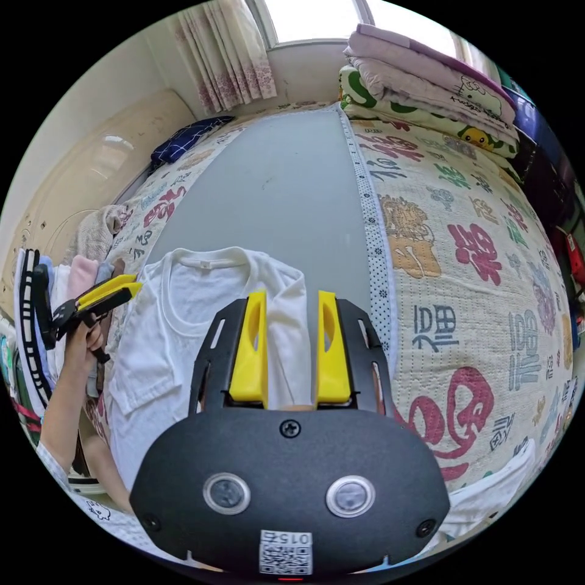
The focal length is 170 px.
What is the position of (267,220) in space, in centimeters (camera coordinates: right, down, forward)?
(-5.2, -15.1, 32.0)

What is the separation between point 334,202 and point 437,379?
35.8cm

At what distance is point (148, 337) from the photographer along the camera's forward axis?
0.907 ft

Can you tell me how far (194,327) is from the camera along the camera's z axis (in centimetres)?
26.0

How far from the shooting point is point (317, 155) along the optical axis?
1.309 feet

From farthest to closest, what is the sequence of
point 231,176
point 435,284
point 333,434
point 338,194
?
point 231,176, point 338,194, point 435,284, point 333,434

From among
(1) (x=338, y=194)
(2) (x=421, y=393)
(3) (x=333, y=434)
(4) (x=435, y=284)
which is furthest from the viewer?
(1) (x=338, y=194)

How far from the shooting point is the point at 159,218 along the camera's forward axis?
471 mm

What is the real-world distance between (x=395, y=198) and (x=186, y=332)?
0.495 meters

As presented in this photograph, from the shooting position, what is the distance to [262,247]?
0.295 metres

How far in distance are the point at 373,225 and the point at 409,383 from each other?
271 mm

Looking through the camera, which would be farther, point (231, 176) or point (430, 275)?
point (231, 176)

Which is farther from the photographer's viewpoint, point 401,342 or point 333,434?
point 401,342

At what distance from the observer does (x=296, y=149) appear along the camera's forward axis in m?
0.435

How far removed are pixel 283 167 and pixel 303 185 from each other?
12.0 cm

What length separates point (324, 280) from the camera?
0.250m

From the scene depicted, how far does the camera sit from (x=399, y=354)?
0.683 ft

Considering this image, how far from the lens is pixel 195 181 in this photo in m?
0.485

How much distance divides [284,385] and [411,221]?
369 millimetres

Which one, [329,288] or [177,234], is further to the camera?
[177,234]

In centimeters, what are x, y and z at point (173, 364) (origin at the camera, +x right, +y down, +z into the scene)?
(-20.7, 11.7, 24.5)

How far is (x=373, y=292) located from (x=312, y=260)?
0.104 m

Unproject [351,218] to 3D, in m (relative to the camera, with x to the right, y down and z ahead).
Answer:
(0.107, -0.144, 0.289)
